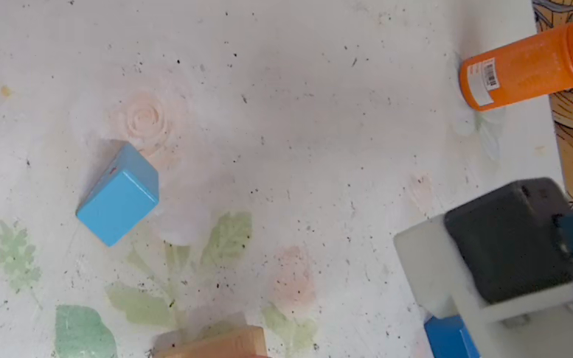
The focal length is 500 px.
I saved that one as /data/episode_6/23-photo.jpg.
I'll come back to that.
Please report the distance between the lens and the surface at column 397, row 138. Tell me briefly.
Roughly 487 mm.

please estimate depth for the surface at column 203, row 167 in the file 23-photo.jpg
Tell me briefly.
327 mm.

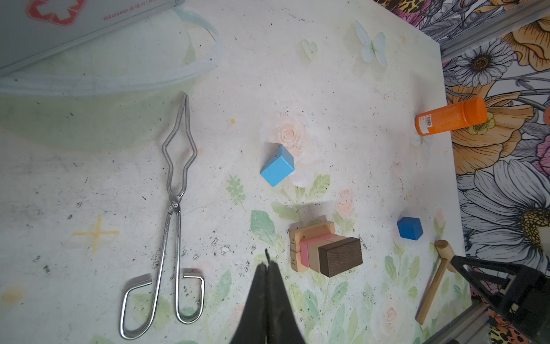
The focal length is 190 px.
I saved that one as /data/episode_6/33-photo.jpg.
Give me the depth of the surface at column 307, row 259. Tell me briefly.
253 mm from the camera.

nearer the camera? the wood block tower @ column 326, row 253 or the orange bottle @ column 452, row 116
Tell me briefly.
Going with the wood block tower.

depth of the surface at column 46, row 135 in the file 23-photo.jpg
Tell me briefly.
The depth is 251 mm.

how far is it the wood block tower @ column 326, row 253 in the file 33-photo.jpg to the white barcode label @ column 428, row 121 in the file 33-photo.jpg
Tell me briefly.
Roughly 423 mm in a straight line.

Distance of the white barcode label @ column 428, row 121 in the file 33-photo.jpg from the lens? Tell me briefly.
It's 447 mm away.

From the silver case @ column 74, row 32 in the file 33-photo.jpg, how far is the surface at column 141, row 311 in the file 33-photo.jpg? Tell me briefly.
254 mm or so.

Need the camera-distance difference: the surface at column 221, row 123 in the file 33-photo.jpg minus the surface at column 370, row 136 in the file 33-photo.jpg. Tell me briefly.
Depth difference is -138 mm.

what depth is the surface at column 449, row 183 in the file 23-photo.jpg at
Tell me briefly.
About 533 mm from the camera.

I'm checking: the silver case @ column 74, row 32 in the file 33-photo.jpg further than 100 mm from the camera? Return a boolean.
True

